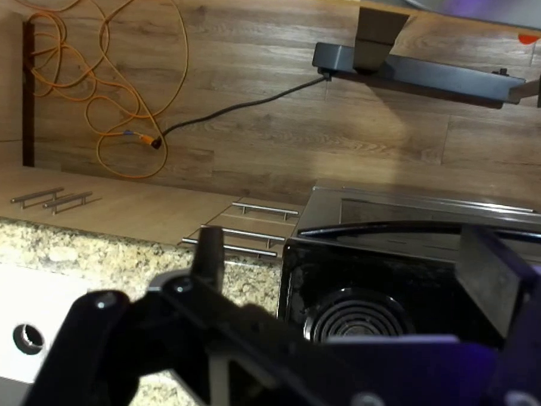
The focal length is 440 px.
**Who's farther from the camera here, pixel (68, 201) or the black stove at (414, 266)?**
pixel (68, 201)

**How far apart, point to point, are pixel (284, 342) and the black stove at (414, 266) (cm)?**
67.9 cm

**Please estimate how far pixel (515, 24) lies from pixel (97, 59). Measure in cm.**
172.7 cm

